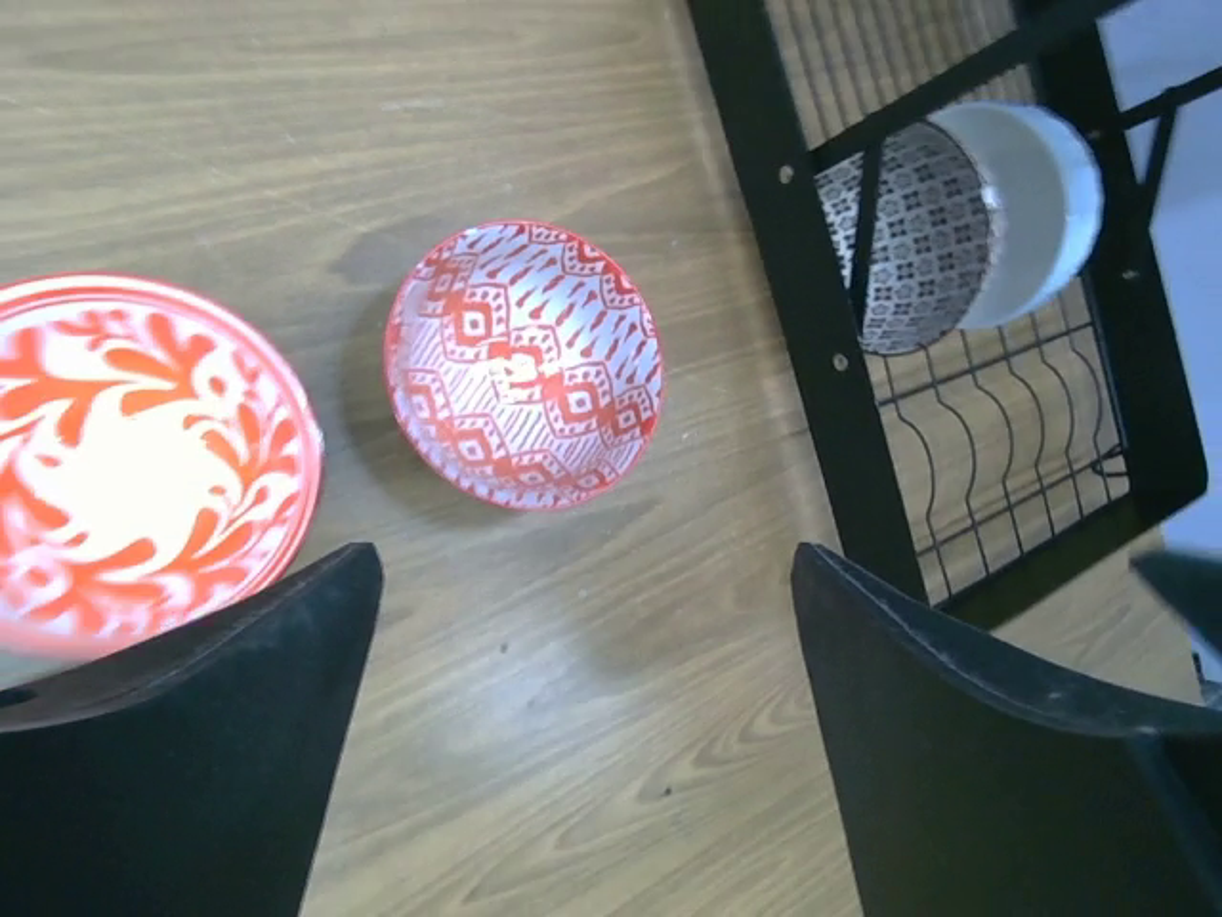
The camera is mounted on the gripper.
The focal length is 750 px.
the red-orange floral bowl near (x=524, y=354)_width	12 centimetres
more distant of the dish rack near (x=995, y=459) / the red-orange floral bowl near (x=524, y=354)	the dish rack
